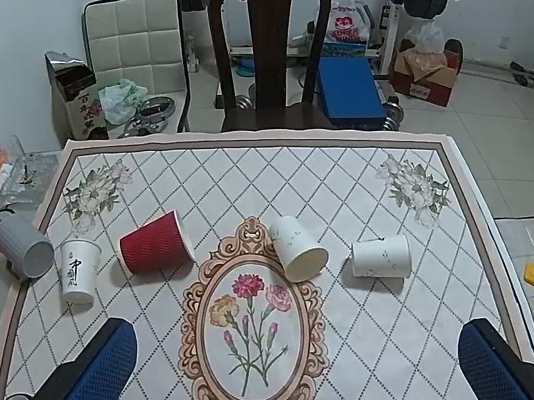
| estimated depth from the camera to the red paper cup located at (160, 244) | 55.1 cm |
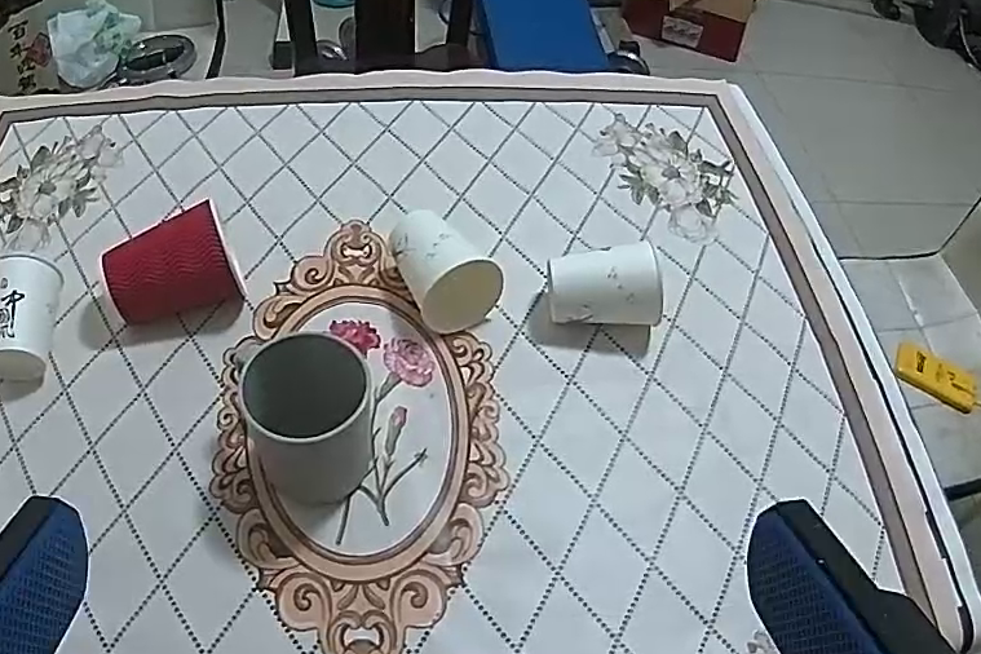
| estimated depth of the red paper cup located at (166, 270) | 60.7 cm |
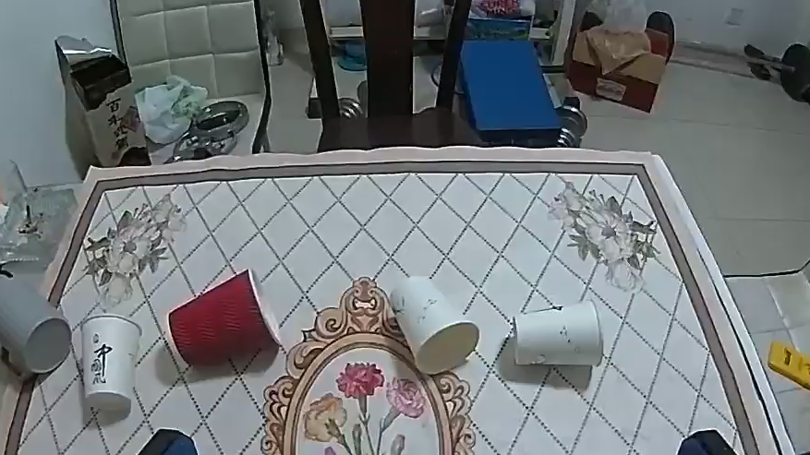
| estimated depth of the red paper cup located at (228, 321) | 54.5 cm |
